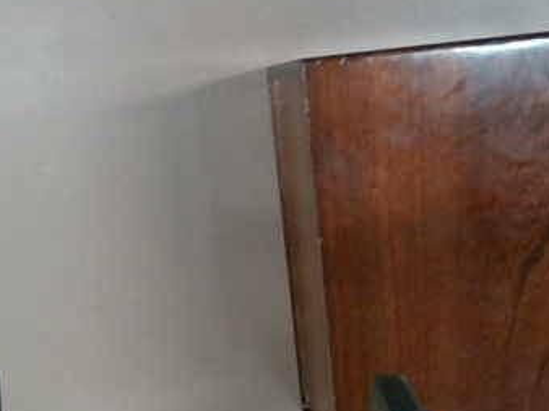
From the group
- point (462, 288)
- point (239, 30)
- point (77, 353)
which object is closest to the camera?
point (462, 288)

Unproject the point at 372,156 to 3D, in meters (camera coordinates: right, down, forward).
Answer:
(0.060, -0.030, 0.395)

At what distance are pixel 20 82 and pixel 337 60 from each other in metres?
0.331

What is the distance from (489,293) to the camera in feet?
1.379

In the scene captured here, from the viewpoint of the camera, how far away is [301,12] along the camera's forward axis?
1.911 ft

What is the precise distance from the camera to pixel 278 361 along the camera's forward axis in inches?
25.35

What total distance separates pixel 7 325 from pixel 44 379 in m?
0.066

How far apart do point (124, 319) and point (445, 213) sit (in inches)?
13.73

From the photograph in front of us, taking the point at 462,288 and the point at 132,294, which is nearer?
the point at 462,288

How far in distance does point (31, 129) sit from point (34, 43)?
80 millimetres

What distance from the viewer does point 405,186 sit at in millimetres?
401

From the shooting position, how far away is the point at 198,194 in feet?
1.981

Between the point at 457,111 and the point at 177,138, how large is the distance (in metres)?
0.283

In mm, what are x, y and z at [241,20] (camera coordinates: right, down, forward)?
(-31, -173, 578)

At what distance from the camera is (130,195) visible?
0.596 metres

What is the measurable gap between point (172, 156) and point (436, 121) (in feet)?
0.918

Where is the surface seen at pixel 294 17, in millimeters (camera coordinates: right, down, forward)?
(19, -176, 583)

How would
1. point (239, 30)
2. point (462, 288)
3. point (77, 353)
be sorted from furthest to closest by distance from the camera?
point (77, 353), point (239, 30), point (462, 288)

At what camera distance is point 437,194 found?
404 millimetres

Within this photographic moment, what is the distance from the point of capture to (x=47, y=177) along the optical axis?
58.4cm

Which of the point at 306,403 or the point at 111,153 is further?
the point at 306,403

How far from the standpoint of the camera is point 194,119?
1.935ft
